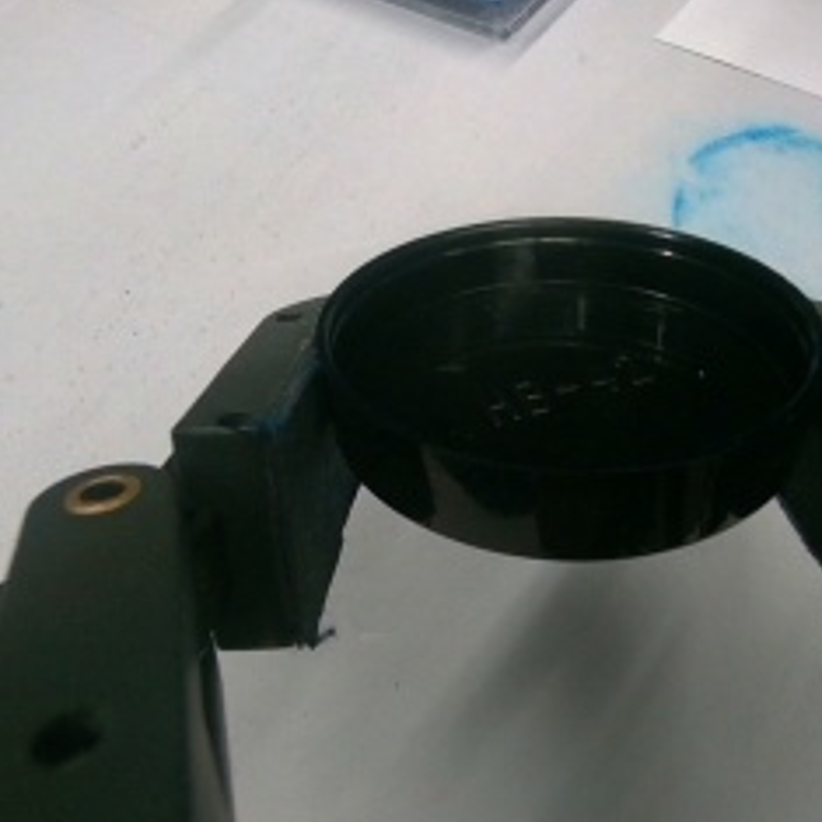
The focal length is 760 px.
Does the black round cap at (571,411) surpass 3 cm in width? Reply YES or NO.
YES
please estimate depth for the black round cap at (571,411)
3.9 in
